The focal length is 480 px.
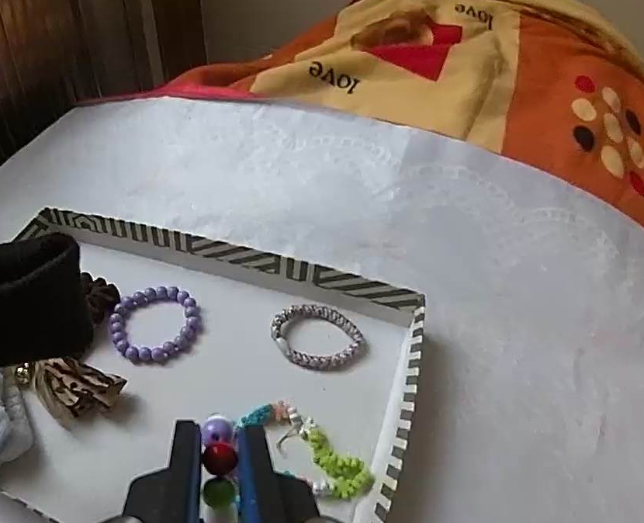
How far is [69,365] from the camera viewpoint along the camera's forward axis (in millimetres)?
266

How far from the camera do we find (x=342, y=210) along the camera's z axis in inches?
15.60

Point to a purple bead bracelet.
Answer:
[154,323]

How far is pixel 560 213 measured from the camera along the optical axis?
0.38m

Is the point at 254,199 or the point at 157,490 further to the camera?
the point at 254,199

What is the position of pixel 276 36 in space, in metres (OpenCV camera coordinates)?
(-0.060, -0.392, 0.760)

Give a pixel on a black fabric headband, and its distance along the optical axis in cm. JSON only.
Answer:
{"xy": [8, 302], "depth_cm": 15.6}

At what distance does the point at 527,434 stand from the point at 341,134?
29.9 cm

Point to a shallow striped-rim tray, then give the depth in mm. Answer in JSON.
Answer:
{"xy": [403, 405], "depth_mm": 278}

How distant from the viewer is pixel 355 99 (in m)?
0.46

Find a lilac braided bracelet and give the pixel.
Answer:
(318, 337)

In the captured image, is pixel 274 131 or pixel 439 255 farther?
pixel 274 131

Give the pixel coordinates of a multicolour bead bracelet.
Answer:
(222,483)

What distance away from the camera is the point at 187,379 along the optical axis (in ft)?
0.98

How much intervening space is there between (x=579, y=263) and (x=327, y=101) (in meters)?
0.28

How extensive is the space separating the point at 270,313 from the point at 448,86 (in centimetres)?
29.5

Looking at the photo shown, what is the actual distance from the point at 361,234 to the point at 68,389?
25.0 cm

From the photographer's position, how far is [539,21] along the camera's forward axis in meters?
0.52

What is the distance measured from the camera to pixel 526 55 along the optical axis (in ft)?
1.65

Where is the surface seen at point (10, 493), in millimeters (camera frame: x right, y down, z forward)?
(-187, 142, 220)

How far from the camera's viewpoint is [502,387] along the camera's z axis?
323mm

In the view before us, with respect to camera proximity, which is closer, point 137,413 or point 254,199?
point 137,413
